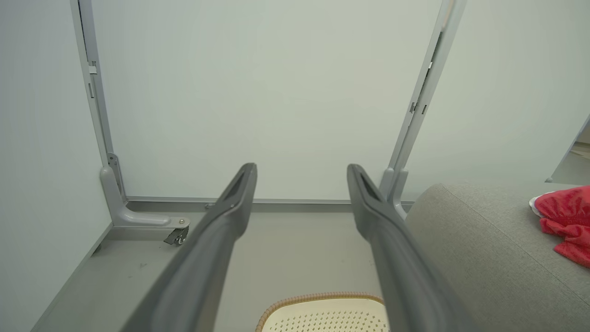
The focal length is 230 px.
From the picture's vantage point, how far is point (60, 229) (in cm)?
43.4

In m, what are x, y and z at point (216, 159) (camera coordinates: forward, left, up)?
(0.728, 0.254, 0.003)

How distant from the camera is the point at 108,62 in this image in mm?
556

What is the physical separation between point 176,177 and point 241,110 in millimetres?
312

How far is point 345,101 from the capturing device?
726 mm

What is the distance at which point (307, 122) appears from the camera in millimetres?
731

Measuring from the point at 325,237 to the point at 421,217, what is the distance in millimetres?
325

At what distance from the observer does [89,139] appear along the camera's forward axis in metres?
0.506

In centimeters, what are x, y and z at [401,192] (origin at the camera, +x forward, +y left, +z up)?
(90.7, -42.4, -13.1)

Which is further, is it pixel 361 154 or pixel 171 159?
pixel 361 154

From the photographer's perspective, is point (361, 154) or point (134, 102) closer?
point (134, 102)

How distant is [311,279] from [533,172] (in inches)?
47.44

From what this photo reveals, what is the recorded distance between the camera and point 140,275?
58.0 centimetres

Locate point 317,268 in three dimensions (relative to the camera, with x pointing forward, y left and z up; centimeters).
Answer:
(68.2, -6.7, -32.7)

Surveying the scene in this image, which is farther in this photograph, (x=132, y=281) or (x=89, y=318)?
(x=132, y=281)

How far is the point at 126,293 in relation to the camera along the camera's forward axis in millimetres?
533

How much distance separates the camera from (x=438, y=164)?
0.908 m

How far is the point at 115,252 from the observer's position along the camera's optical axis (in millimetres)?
625

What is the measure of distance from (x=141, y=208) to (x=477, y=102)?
125.9 cm

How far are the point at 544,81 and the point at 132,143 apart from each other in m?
1.471

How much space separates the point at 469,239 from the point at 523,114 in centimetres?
75.6

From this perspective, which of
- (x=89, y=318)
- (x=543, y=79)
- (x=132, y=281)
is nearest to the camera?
(x=89, y=318)

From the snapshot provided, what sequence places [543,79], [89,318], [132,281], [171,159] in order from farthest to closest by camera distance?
[543,79]
[171,159]
[132,281]
[89,318]
